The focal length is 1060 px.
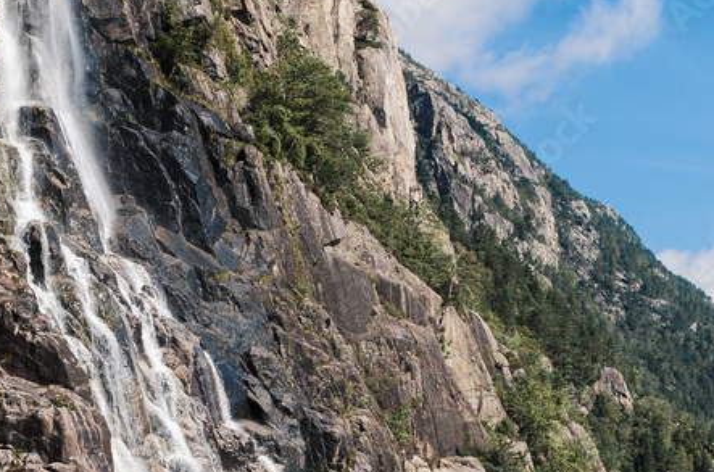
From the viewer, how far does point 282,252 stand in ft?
196

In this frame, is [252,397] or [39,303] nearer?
[39,303]

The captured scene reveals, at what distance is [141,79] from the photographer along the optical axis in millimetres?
54623

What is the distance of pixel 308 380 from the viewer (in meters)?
55.3

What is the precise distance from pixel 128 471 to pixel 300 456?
45.6 ft

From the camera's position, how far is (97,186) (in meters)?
50.6

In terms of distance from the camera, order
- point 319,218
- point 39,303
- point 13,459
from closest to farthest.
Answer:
point 13,459 < point 39,303 < point 319,218

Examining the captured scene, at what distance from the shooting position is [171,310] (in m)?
48.5

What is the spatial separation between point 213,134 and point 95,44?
7.72 m

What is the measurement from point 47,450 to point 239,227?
2490cm

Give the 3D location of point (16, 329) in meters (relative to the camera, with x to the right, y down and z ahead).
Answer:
(-11.39, 3.13, 34.98)

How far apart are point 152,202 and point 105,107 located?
5467 millimetres

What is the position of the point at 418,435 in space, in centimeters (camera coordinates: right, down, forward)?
(387, 1276, 6761)

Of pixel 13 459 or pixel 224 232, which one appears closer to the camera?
pixel 13 459

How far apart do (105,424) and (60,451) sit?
11.2ft

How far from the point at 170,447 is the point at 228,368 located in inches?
315

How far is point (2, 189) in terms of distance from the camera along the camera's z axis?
1609 inches

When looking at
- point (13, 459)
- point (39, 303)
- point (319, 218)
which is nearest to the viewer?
point (13, 459)

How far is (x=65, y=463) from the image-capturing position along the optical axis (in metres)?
32.9

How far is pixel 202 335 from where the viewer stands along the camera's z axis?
4903 centimetres

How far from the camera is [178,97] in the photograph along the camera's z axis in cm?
5559

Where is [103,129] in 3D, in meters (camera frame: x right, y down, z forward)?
(-12.66, -5.31, 52.43)

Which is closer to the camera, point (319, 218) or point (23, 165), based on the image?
point (23, 165)
